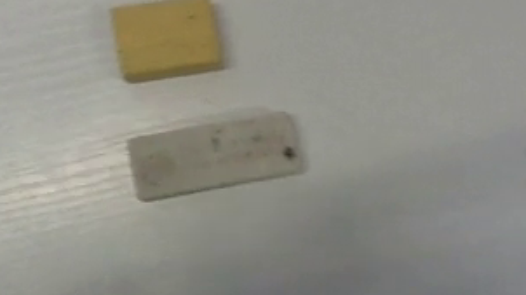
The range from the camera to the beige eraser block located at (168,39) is 217 millimeters.
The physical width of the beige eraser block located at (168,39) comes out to 32 millimeters.
